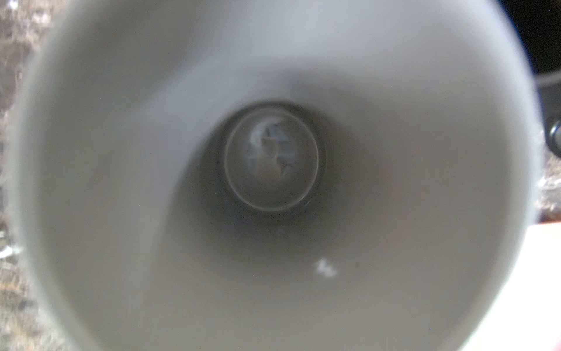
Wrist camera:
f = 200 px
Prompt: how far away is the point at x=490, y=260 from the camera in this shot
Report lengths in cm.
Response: I'd estimate 3.7 centimeters.

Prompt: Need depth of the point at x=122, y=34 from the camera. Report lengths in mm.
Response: Its depth is about 36 millimeters.

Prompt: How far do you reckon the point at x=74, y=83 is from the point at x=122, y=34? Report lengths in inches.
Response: The distance is about 0.5 inches.

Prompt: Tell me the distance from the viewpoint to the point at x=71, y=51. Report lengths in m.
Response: Close to 0.032 meters.

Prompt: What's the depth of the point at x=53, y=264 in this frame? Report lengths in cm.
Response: Roughly 3.3 centimeters.

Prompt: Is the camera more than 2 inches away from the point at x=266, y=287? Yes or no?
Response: Yes.

